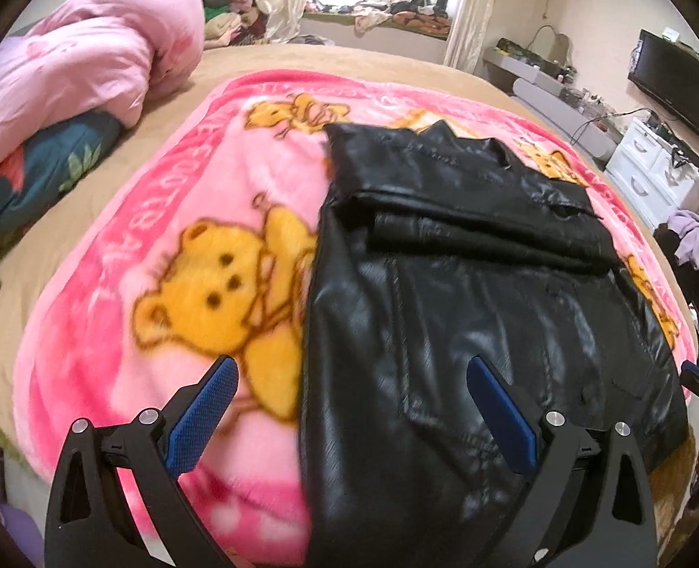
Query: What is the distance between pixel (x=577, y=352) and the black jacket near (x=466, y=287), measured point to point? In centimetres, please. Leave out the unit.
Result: 13
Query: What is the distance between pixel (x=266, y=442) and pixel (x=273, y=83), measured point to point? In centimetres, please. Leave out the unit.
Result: 70
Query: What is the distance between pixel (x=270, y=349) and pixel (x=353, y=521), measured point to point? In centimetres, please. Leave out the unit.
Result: 12
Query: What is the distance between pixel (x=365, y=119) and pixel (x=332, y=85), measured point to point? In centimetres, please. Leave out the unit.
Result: 23
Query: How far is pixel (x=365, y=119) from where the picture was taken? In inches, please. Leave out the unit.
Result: 18
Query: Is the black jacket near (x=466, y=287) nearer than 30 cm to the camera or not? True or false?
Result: True
